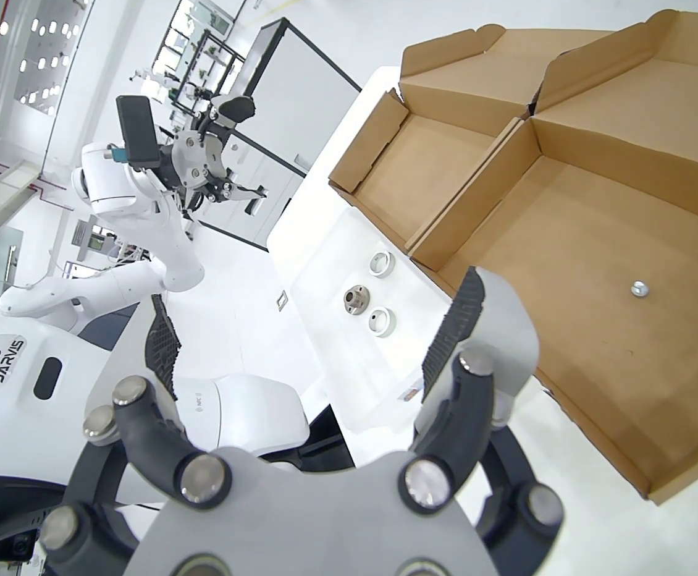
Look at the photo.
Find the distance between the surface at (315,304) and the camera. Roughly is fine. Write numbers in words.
six hundred thirty-nine millimetres
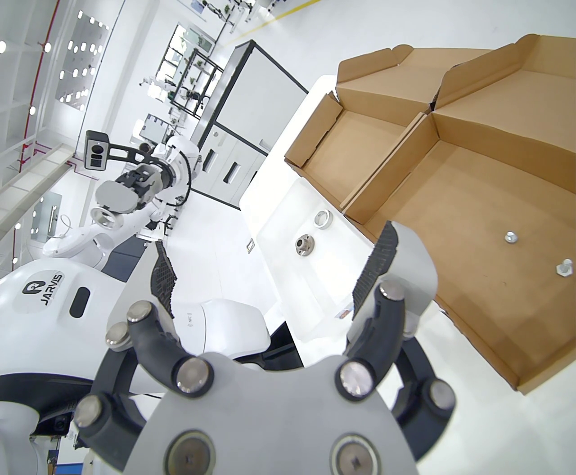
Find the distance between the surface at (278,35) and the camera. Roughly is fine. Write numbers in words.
three thousand two hundred sixty-one millimetres
